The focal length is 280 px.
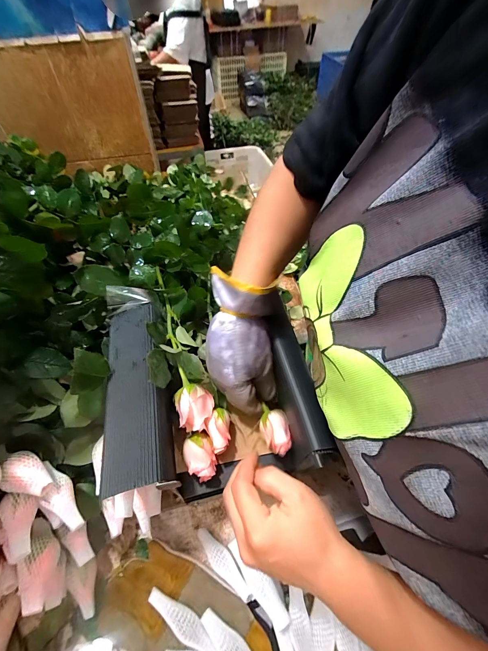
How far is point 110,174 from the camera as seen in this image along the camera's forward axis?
905 mm

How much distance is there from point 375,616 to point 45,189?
67.9 cm

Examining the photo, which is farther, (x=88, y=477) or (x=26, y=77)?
(x=26, y=77)

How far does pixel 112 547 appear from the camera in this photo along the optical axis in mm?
383

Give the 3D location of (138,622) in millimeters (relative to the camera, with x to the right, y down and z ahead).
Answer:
(-124, 346, 333)

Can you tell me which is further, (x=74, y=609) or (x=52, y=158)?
(x=52, y=158)

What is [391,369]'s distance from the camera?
6.17 inches

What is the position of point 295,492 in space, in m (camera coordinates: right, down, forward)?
(0.042, 0.137, 0.238)

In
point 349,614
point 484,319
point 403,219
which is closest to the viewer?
point 484,319

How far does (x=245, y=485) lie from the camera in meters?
0.243

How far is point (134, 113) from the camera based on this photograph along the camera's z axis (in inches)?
32.74

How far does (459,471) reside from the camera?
136 mm

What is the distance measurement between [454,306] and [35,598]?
45.1 cm

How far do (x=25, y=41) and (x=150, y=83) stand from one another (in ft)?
1.541

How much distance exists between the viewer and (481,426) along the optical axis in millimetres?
124

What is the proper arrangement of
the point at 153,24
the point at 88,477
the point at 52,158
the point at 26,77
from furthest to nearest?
the point at 153,24
the point at 26,77
the point at 52,158
the point at 88,477

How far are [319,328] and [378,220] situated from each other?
80 millimetres

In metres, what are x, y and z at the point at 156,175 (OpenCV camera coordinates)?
(-0.303, -0.515, 0.944)

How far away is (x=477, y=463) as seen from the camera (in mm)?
130

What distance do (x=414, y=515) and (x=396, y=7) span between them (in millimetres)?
323

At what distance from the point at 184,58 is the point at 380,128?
6.214ft

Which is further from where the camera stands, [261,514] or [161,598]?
[161,598]

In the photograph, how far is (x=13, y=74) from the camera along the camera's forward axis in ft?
2.257
